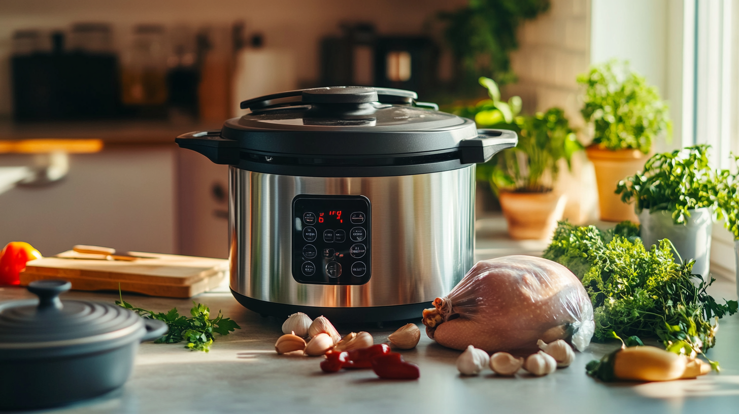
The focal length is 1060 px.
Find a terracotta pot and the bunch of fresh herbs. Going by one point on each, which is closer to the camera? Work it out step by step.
Terracotta pot: at (611, 178), depth ≈ 167.6 cm
Bunch of fresh herbs: at (188, 325), depth ≈ 115.1 cm
Compare the depths: 115.1 < 167.6
Closer to the camera: bunch of fresh herbs
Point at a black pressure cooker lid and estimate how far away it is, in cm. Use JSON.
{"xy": [346, 134], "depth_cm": 110.7}
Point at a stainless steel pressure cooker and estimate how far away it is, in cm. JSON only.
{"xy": [347, 202], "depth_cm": 112.6}
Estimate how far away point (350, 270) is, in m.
1.136
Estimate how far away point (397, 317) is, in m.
1.150
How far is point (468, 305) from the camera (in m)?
1.101
